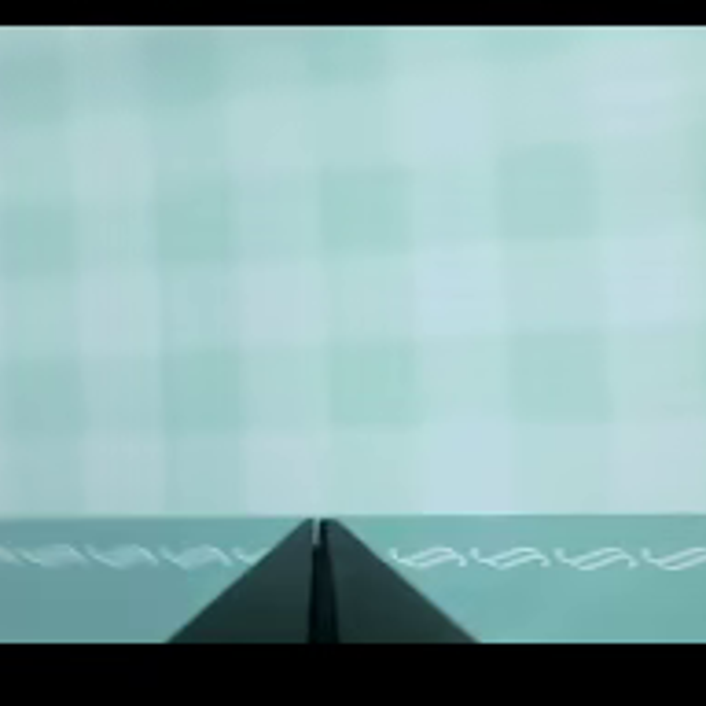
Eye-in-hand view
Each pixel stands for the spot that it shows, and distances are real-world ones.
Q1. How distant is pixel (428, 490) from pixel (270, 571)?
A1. Approx. 23.7 centimetres.

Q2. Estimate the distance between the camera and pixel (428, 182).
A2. Approx. 39.9 centimetres.

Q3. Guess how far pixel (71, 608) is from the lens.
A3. Approx. 40.9 centimetres.

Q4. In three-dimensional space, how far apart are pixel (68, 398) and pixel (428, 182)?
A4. Approx. 20.7 centimetres.

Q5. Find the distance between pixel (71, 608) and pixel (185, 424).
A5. Approx. 10.9 centimetres.

